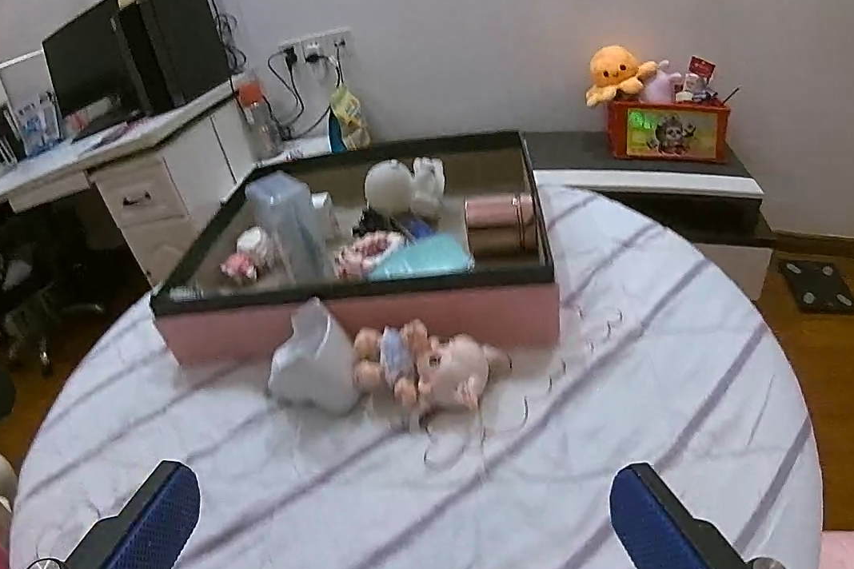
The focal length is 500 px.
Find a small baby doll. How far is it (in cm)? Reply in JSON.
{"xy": [430, 372], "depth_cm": 26.9}
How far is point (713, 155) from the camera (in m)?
1.056
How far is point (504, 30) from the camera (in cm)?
119.6
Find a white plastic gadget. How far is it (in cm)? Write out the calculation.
Pixel: (315, 368)
Endpoints: (308, 406), (330, 314)
Apparent size = sqrt((330 - 308)^2 + (406 - 314)^2) = 95 px
Actual size ≈ 5.6 cm
Distance = focal length * actual size / apparent size = 500 * 5.6 / 95 = 29.5 cm
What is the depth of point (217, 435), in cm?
29.7
